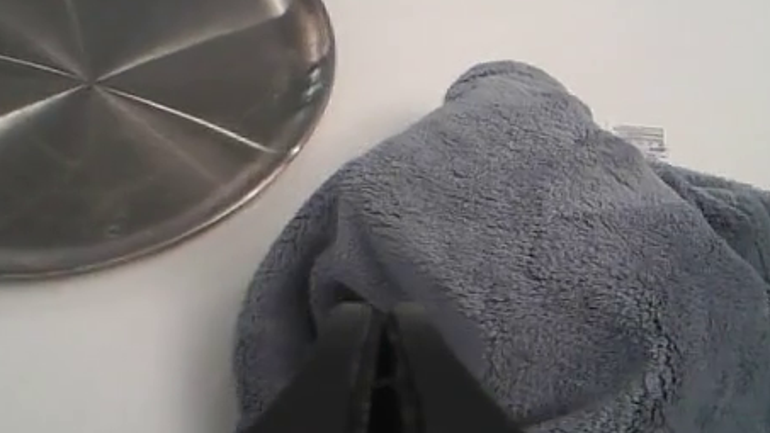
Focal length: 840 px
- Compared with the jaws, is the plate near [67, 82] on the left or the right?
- Left
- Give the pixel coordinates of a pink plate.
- Not found
